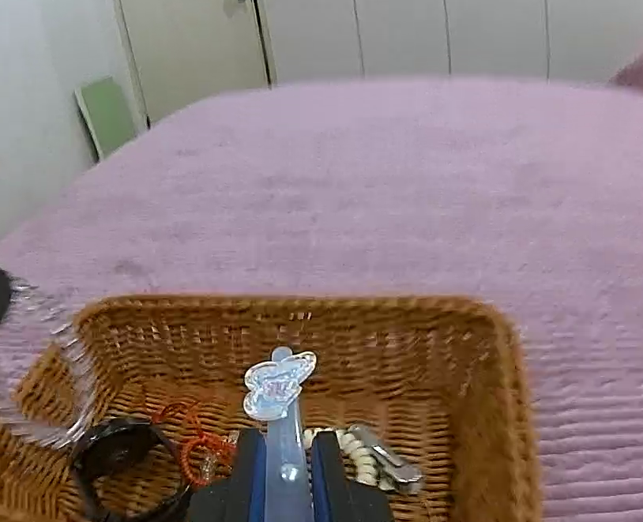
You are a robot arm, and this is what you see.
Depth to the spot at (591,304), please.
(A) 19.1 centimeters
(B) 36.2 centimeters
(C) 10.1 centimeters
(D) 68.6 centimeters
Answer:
B
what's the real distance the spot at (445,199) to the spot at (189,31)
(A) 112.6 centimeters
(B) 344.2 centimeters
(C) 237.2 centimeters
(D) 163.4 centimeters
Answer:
C
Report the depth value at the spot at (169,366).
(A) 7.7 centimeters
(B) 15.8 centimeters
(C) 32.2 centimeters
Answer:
C
